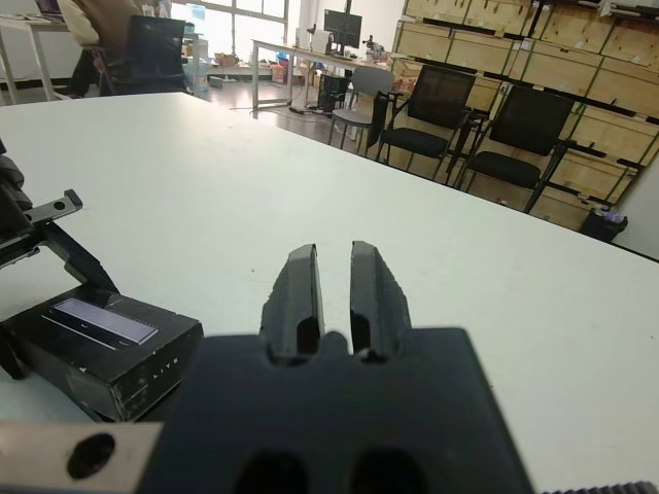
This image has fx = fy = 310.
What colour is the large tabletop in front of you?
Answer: The large tabletop is white.
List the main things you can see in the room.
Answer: Table, chairs, small box, wooden crates, desks, monitor, windows
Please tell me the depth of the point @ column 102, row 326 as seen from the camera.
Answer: 0.17m
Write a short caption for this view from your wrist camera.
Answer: Gripper over a mostly empty table in a workspace
